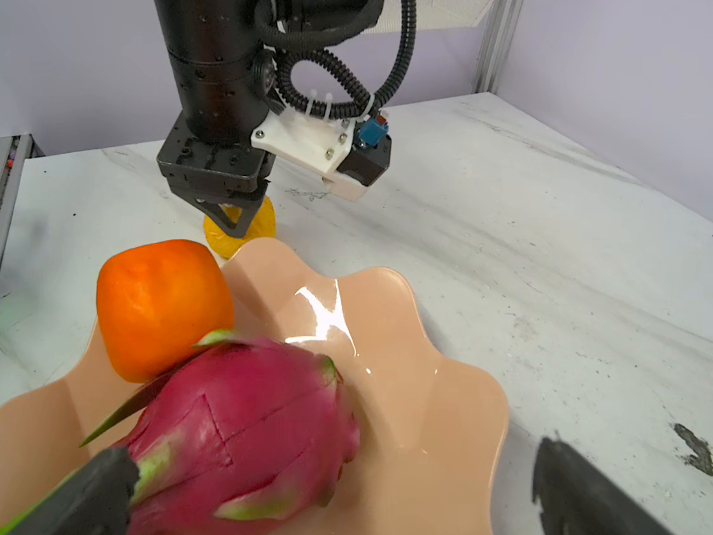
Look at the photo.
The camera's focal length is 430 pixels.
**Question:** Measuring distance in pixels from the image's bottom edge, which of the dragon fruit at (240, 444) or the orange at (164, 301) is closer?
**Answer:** The dragon fruit

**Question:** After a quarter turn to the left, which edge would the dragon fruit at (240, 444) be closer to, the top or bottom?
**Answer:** Bottom

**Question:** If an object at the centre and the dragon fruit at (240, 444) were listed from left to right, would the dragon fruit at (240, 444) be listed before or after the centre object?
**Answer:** Before

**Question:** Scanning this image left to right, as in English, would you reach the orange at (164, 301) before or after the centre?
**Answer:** Before

